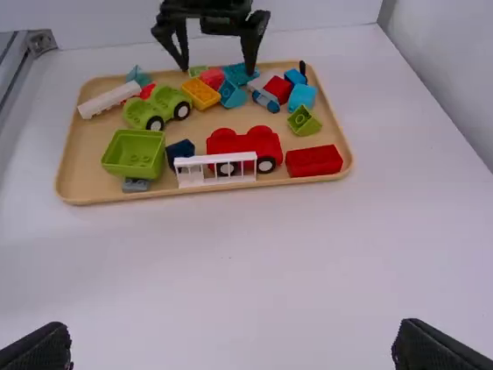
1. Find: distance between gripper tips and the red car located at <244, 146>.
Around 0.356m, I'd say.
